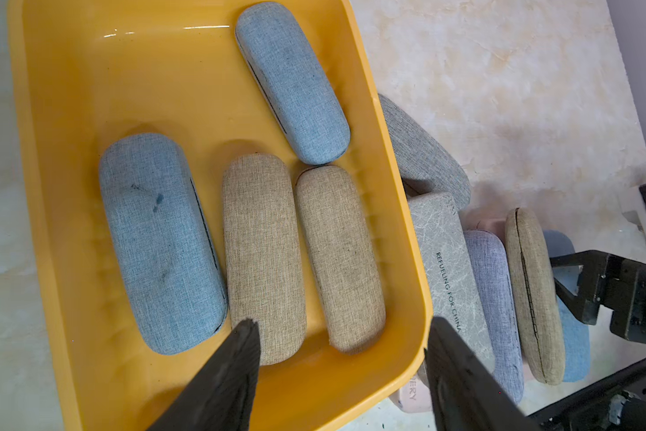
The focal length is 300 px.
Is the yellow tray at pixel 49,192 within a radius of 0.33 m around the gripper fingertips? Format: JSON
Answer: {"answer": true}
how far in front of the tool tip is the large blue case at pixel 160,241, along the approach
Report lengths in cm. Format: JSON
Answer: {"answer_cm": 11.1}
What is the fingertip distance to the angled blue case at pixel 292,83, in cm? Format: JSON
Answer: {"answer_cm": 22.3}
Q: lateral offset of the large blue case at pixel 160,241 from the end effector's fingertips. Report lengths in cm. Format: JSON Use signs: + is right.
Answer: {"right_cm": -13.0}
